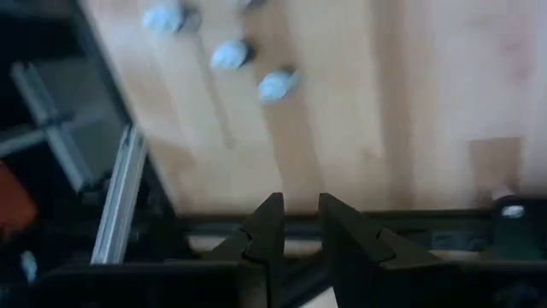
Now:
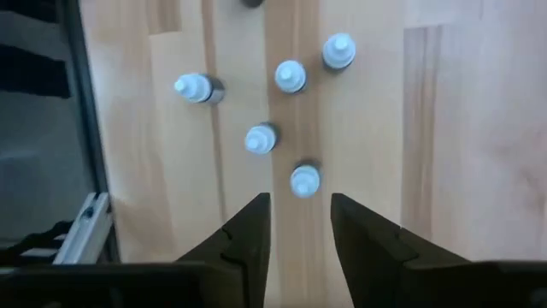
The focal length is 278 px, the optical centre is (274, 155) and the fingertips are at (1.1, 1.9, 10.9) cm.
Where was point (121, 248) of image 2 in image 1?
[158, 170]
